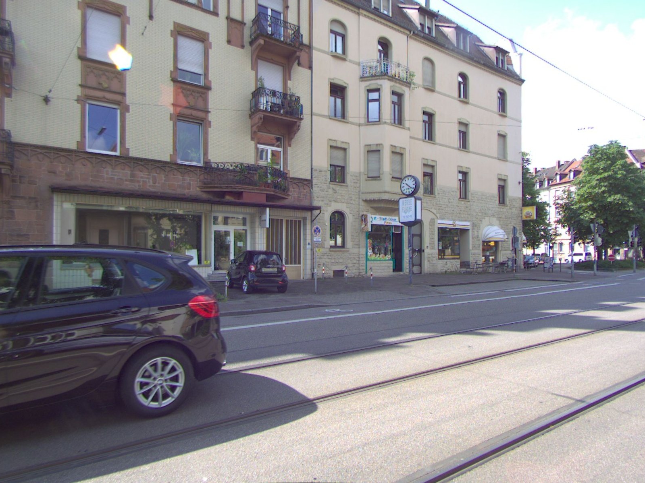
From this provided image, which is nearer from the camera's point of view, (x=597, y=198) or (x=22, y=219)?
(x=22, y=219)

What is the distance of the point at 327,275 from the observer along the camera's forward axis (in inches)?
840

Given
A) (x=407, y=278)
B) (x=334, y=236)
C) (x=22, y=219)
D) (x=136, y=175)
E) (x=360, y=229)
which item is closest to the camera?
(x=22, y=219)

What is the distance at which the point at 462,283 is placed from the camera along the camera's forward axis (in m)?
20.3

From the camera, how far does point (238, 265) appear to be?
14.1 feet

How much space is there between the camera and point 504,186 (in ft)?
106

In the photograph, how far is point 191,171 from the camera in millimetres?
17343

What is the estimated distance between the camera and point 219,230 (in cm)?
2318

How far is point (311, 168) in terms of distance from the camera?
21.2 metres

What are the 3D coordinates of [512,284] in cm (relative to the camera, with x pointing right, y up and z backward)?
(976, -214, -2074)

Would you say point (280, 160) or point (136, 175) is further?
point (280, 160)

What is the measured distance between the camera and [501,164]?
3213cm

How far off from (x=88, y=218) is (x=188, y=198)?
3964 mm

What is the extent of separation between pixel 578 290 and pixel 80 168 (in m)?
20.3

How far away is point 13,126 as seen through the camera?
1365 centimetres

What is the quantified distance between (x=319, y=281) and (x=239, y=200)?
16.6 ft

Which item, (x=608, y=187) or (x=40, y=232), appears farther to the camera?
(x=608, y=187)

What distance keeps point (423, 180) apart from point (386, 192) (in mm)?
7988

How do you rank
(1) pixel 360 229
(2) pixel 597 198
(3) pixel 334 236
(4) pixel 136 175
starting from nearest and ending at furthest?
(4) pixel 136 175, (1) pixel 360 229, (3) pixel 334 236, (2) pixel 597 198

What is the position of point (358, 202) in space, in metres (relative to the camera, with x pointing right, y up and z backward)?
(2.07, 2.15, -22.96)

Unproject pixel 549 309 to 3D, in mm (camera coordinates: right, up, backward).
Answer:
(5821, -1682, -10360)

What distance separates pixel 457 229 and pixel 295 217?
14555 millimetres

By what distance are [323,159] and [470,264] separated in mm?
12957
